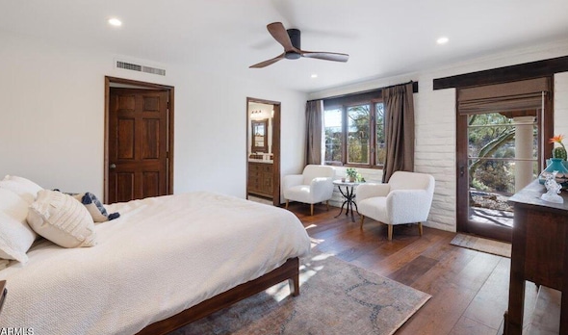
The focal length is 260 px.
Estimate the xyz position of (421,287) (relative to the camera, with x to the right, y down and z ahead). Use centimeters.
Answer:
(118, 104, 230)

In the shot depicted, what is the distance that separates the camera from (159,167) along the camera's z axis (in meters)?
3.88

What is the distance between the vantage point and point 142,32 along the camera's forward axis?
9.00 ft

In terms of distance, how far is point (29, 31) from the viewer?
270cm

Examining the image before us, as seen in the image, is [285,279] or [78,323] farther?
[285,279]

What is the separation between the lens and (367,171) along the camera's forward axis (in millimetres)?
4819

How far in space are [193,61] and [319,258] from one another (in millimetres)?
3076

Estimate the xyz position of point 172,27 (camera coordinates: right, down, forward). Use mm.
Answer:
(-1126, -1416, 2645)

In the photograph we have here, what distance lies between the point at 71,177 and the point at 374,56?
13.4 ft

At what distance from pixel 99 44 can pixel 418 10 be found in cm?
343

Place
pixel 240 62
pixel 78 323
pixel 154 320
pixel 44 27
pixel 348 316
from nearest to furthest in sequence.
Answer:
pixel 78 323
pixel 154 320
pixel 348 316
pixel 44 27
pixel 240 62

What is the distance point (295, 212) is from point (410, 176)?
206cm

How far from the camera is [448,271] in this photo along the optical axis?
2599 mm

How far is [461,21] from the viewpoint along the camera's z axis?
8.25ft

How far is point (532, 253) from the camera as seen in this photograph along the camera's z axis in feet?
4.70

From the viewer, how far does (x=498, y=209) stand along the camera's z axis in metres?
3.58

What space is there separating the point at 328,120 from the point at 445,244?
10.2 feet

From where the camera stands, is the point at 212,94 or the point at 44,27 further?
the point at 212,94

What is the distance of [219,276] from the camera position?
5.24 feet

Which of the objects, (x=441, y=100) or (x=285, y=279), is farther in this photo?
(x=441, y=100)

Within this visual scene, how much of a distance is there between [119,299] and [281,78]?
13.2ft

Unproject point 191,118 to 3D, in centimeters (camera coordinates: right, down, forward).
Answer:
(-144, -75, 406)

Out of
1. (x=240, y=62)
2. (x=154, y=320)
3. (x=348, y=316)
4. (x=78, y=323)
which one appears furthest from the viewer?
(x=240, y=62)
